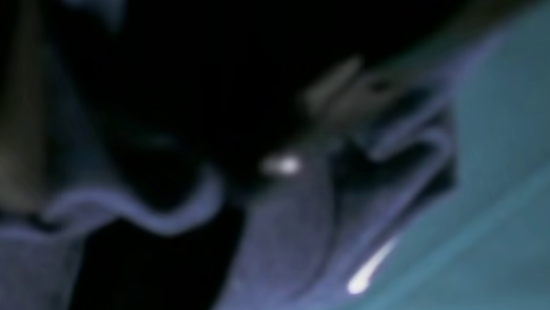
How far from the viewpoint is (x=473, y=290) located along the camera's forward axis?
301 millimetres

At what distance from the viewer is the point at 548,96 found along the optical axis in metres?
0.285

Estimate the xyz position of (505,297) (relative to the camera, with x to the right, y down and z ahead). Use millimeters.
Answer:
(103, 65, 310)

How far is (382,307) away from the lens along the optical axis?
0.285 metres

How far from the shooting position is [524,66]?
0.904ft

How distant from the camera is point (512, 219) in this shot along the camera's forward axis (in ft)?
0.977

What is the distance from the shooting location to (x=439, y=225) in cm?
28.4

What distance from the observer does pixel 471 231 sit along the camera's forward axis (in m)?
0.291

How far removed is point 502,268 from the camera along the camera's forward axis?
304 millimetres

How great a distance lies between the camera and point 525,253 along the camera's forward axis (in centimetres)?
30.6
